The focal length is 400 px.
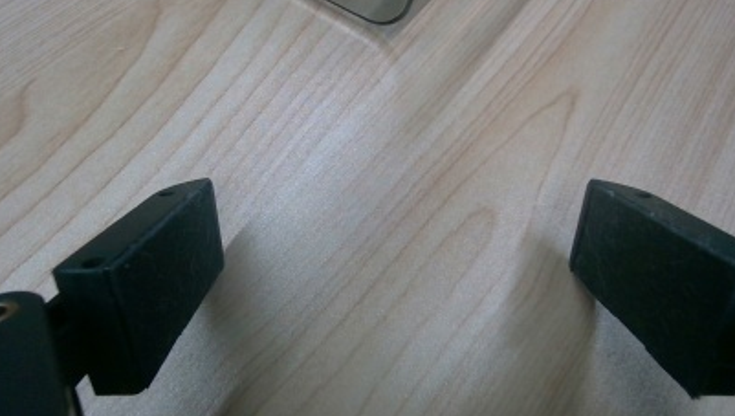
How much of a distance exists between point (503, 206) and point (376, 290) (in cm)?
4.1

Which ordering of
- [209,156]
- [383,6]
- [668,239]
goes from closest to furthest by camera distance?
1. [668,239]
2. [209,156]
3. [383,6]

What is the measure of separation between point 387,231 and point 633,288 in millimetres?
55

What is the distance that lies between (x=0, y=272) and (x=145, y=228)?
0.07m

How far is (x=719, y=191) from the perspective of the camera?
110 mm

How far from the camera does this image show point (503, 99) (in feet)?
0.40

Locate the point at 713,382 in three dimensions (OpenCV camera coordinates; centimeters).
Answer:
(5.4, 2.7, 6.1)

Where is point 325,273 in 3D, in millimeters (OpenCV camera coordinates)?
(-11, 17, 101)

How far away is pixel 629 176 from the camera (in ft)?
0.37

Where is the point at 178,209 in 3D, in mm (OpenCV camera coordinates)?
(-35, 0, 74)

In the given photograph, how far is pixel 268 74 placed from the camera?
124 millimetres

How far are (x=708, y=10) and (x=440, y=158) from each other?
0.11m

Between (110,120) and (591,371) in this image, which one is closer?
(591,371)

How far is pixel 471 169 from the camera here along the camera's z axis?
0.367 feet

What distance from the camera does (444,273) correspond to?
3.98 inches

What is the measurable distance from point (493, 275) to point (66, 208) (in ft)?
0.38

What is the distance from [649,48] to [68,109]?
184 millimetres

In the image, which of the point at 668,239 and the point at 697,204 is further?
the point at 697,204

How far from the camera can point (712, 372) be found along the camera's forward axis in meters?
0.06

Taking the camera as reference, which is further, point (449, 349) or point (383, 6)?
point (383, 6)

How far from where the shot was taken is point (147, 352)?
2.52 inches

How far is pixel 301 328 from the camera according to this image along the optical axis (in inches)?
3.78

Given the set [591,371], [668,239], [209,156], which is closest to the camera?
[668,239]
